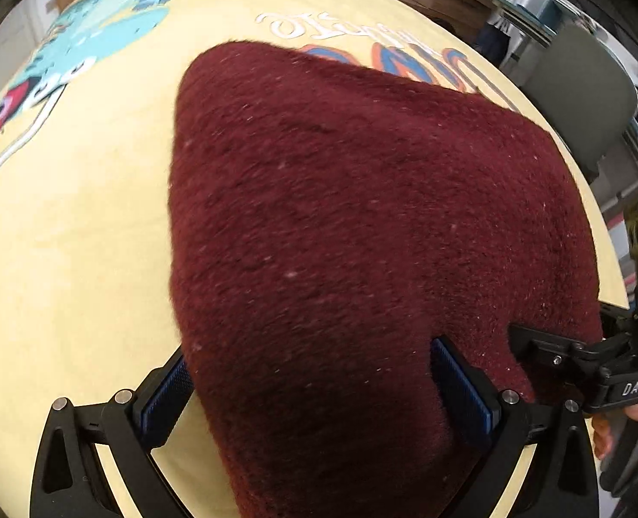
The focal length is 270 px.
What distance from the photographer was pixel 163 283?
0.365ft

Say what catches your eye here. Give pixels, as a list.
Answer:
- grey chair (578,80)
- yellow sheet (75,274)
- folded dark red fuzzy garment (354,230)
- teal dinosaur (80,46)

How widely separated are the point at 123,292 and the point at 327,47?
28.2 cm

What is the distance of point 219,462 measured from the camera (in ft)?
0.286

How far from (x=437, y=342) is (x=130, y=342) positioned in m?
0.139

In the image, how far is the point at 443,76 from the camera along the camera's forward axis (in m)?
0.234

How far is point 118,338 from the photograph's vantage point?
0.098m

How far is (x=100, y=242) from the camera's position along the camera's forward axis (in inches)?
4.39

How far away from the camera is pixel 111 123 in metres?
0.140

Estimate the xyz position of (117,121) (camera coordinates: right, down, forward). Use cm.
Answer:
(-15.8, -11.0, 14.2)

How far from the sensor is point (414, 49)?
265mm

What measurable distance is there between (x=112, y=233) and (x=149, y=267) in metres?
0.037

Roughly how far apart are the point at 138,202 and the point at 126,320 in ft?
0.217

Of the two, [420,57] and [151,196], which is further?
[420,57]

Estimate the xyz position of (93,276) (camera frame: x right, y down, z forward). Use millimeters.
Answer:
(-122, 9, 105)

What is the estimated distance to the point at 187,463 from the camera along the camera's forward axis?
3.29 inches

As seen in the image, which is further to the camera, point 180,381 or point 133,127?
point 133,127

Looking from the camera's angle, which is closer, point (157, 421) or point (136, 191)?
point (157, 421)
